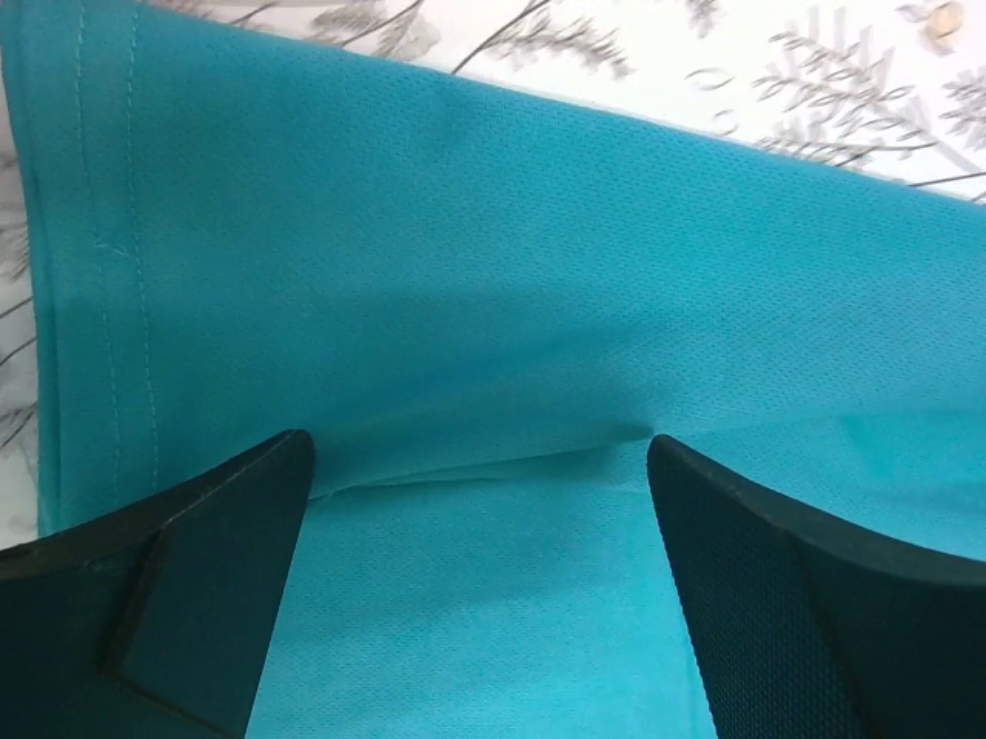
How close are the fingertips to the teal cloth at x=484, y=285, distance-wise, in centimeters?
Around 4.0 centimeters
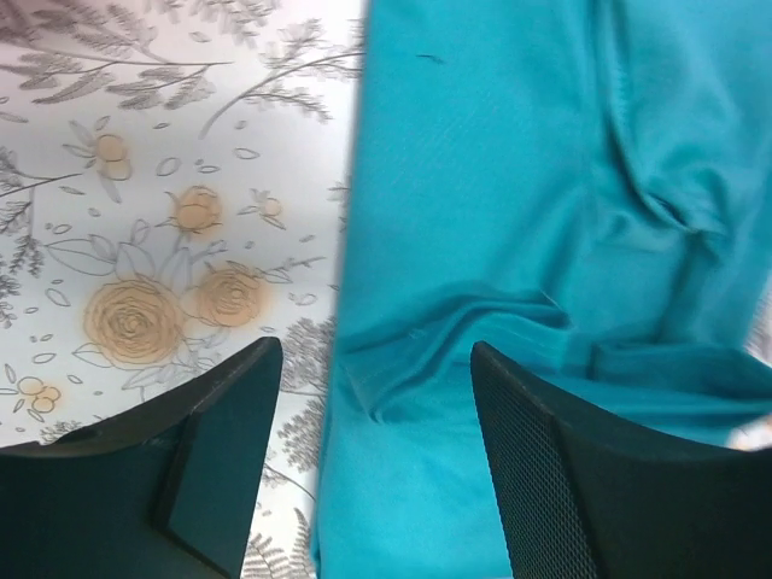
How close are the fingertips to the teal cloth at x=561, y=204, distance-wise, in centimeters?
Around 12.3 centimeters
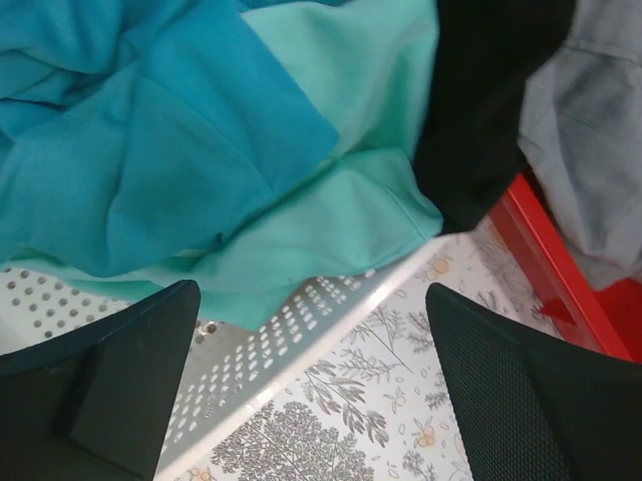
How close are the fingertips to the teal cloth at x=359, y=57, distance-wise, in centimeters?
Around 10.9 centimeters
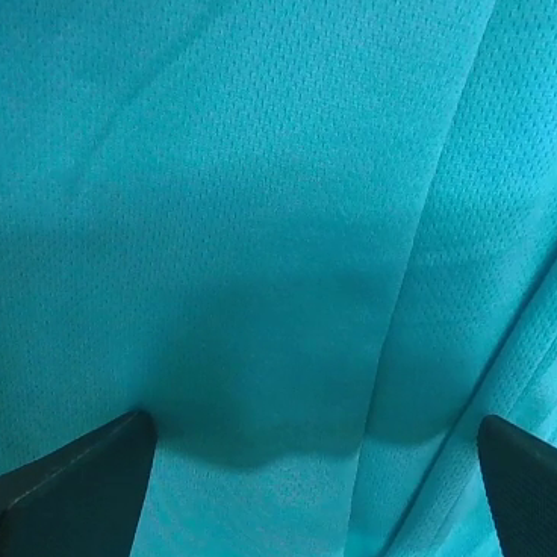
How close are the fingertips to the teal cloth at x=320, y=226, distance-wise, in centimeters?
Around 5.3 centimeters
